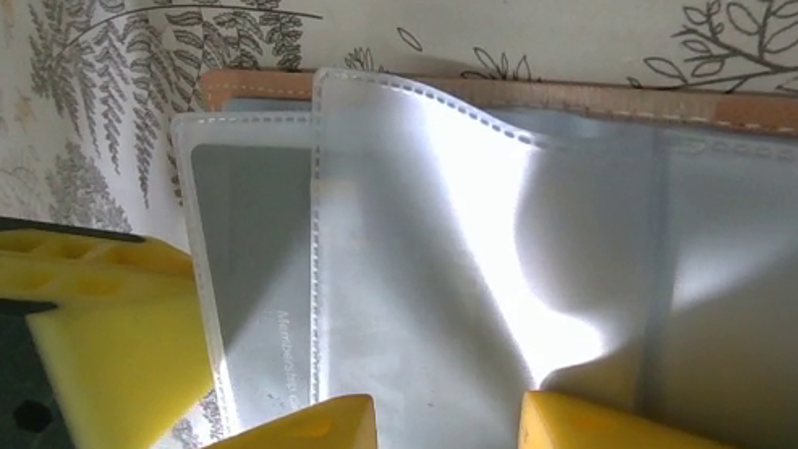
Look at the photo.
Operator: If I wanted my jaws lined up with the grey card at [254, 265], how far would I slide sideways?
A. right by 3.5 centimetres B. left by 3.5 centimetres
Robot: B. left by 3.5 centimetres
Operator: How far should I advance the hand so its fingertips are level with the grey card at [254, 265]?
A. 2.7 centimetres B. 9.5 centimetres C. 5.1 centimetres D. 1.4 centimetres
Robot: A. 2.7 centimetres
